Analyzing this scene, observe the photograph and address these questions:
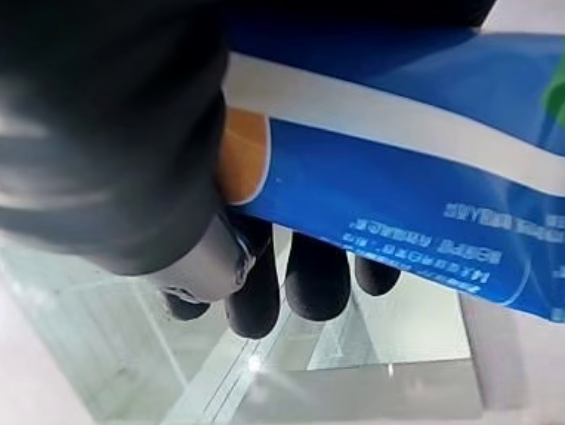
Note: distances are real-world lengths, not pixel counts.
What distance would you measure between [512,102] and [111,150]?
0.198 feet

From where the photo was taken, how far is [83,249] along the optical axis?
0.265ft

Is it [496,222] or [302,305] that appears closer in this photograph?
[496,222]

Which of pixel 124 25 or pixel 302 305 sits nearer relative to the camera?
pixel 124 25

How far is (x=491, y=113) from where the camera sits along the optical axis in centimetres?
7.5

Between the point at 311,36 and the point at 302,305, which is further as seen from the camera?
the point at 302,305

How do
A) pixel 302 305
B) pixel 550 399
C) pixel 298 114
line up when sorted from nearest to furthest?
pixel 298 114 < pixel 302 305 < pixel 550 399

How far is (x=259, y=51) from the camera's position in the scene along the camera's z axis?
0.289 feet

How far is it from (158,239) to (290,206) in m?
0.024

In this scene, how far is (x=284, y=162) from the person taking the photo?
0.272ft

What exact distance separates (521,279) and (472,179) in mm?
27

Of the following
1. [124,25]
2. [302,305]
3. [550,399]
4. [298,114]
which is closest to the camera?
[124,25]

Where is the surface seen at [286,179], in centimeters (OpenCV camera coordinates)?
(0.1, -0.6, 8.4)

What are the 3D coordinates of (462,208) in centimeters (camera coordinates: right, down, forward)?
(3.0, -0.1, 7.8)

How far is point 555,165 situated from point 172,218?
2.43 inches

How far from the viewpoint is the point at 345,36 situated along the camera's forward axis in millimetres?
87

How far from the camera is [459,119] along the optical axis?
75mm

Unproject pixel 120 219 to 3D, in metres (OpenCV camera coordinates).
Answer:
(-0.026, 0.001, 0.077)

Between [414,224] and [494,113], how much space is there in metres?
0.021

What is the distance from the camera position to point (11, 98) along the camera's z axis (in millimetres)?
59

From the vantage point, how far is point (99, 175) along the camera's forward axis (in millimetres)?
69

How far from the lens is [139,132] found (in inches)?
2.69

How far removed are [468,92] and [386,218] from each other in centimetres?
2.3
